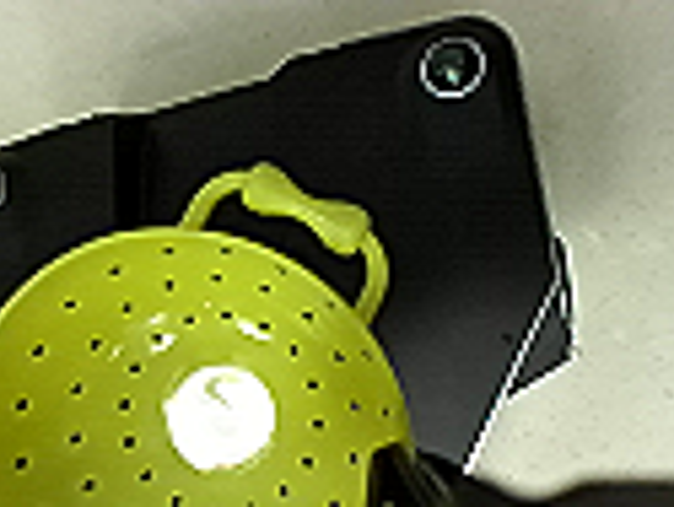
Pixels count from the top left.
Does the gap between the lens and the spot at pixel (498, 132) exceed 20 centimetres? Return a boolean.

True

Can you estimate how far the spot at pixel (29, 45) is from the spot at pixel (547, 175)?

93.8 centimetres

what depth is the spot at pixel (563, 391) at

65.4 centimetres

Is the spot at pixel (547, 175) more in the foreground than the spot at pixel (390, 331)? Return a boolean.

False

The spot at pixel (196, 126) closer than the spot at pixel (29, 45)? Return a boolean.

True

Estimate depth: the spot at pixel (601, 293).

64.6 centimetres

